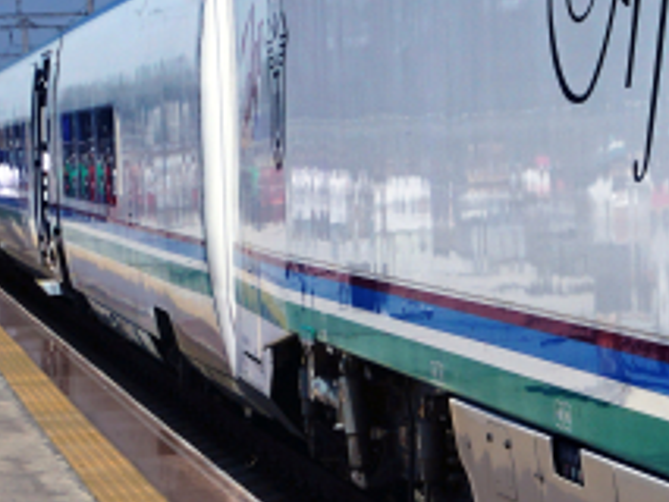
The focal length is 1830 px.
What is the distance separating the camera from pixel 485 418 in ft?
17.5

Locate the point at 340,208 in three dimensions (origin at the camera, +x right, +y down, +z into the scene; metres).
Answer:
(0.02, -0.16, 6.82)

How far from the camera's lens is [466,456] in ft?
18.4

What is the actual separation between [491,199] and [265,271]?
3.31m

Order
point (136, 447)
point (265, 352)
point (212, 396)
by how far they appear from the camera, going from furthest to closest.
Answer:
point (212, 396) → point (136, 447) → point (265, 352)

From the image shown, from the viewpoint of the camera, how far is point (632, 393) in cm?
422

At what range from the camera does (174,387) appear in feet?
45.1

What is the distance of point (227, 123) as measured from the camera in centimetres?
929

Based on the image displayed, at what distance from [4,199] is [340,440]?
15.3 meters

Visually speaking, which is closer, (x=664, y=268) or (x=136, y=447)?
(x=664, y=268)

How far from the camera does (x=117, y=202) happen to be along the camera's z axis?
43.4 feet

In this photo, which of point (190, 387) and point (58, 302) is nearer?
point (190, 387)

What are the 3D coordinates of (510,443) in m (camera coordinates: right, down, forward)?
(0.48, 0.53, 5.13)

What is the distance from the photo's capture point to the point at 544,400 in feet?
15.7

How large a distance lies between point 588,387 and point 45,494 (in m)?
4.39

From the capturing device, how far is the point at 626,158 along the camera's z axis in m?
4.27

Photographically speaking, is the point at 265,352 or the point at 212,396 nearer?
the point at 265,352

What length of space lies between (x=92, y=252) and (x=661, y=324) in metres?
10.9

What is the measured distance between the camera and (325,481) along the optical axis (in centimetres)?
909

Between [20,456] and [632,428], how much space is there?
5605 millimetres

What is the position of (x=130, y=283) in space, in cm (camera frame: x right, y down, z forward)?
(-143, 23, 1274)

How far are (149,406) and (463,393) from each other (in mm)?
7727

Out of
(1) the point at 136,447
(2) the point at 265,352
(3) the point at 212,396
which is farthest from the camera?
(3) the point at 212,396
